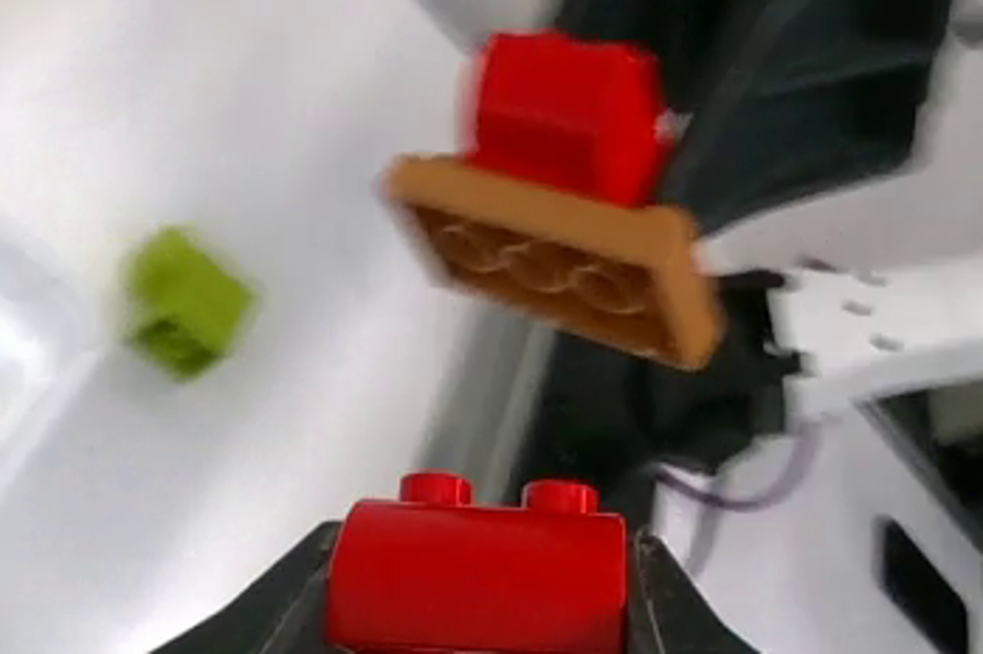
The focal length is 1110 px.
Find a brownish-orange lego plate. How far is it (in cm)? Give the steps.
Location: (601, 269)
Opposite edges: (394, 201), (717, 301)
Size in the image = sqrt((717 - 394)^2 + (301 - 201)^2) = 338 px
Actual size ≈ 6.4 cm
Depth = focal length * actual size / size in the image = 1110 * 6.4 / 338 = 21.0 cm
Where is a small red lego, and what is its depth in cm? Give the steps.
Location: (570, 111)
Opposite edges: (478, 97), (660, 133)
Size in the image = sqrt((660 - 478)^2 + (133 - 97)^2) = 186 px
Actual size ≈ 3.3 cm
Depth = focal length * actual size / size in the image = 1110 * 3.3 / 186 = 19.7 cm
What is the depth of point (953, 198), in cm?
79.4
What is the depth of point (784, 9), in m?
0.201
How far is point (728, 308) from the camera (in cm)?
54.5
